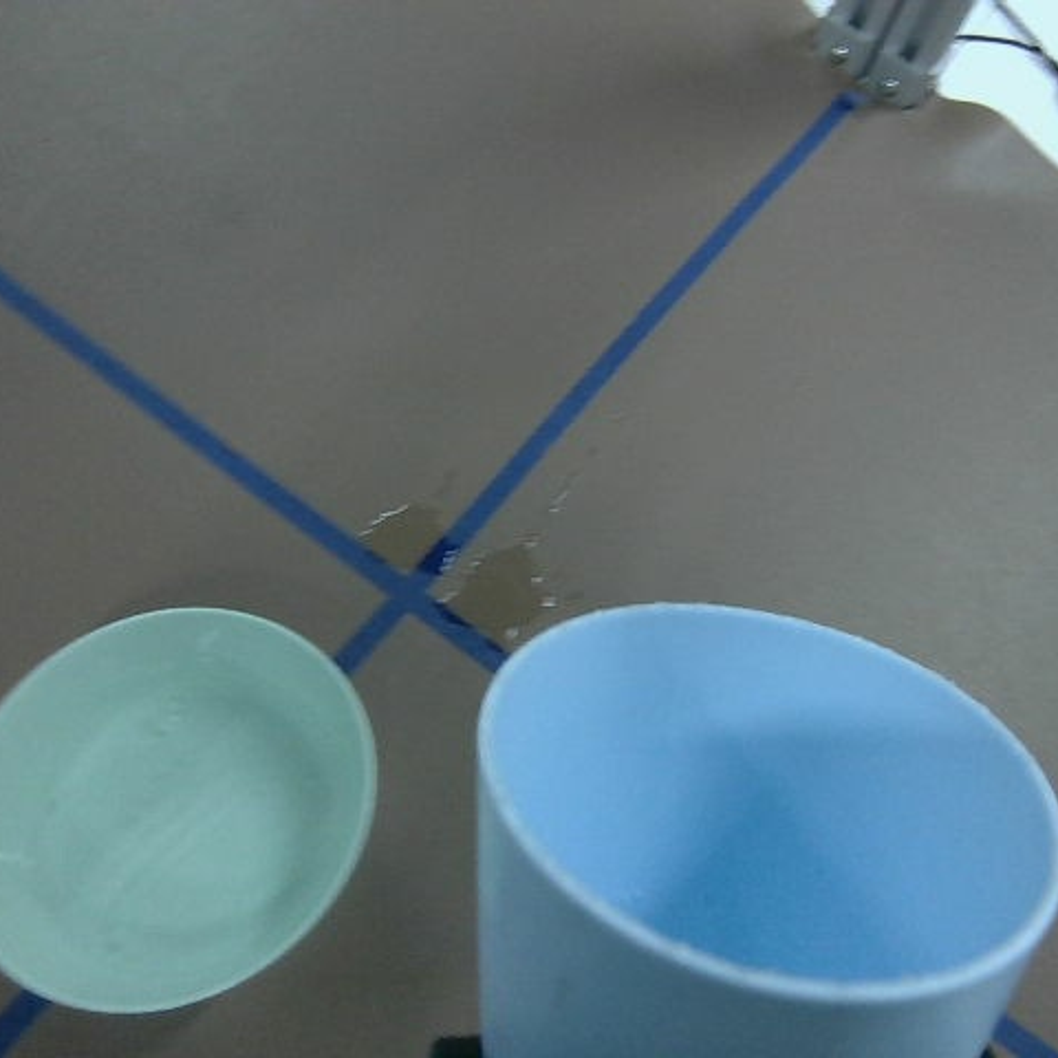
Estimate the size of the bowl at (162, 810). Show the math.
Actual span ≈ 12.6 cm
Edge pixels: (28, 678), (292, 943)
Span in pixels = sqrt((292 - 28)^2 + (943 - 678)^2) = 374 px
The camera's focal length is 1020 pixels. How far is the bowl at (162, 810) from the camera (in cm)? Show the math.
Distance from the camera = focal length * actual span / span in pixels = 1020 * 12.6 / 374 = 34.4 cm
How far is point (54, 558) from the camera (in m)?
0.39
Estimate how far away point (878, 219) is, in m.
0.55
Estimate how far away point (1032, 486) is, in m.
0.49
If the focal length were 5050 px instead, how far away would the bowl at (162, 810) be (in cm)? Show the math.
Distance from the camera = focal length * actual span / span in pixels = 5050 * 12.6 / 374 = 170.1 cm
